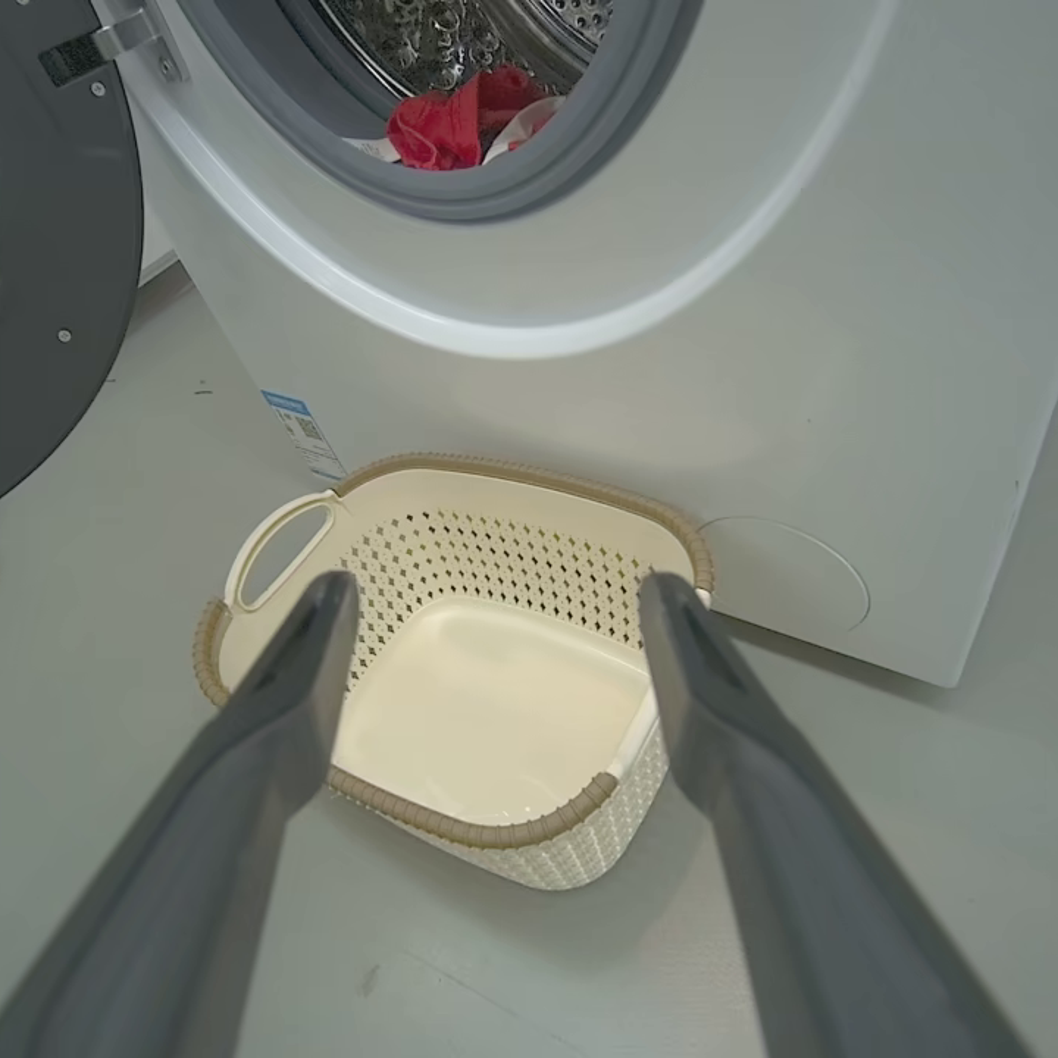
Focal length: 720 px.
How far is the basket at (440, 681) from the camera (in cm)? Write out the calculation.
Real span ≈ 24.2 cm
Endpoints: (375, 812), (546, 472)
Span in the image = sqrt((546 - 375)^2 + (812 - 472)^2) = 381 px
Distance from the camera = focal length * real span / span in the image = 720 * 24.2 / 381 = 45.7 cm
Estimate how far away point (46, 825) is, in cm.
56.9
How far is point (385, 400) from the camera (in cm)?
53.8
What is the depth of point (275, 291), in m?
0.506
